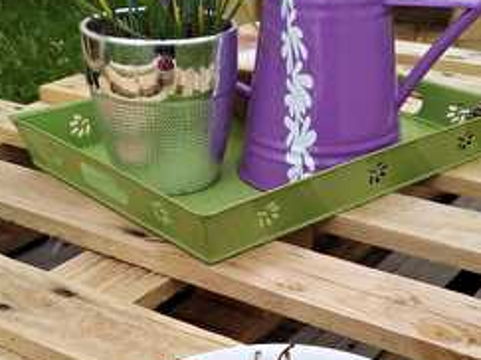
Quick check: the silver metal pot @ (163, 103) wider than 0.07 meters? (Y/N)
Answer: Y
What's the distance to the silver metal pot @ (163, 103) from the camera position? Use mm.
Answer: Estimated at 993 millimeters.
